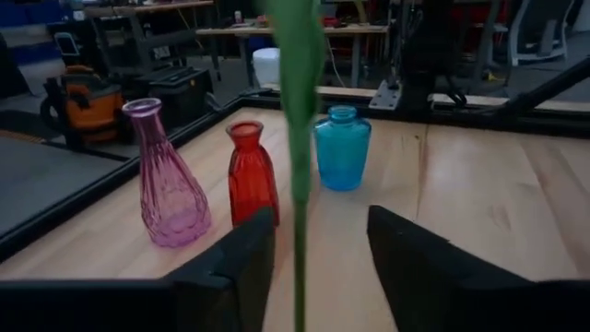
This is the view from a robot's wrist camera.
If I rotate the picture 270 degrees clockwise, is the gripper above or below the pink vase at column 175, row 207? above
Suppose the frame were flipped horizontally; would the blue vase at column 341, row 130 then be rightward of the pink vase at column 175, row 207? no
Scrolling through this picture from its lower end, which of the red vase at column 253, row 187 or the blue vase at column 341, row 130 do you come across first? the red vase
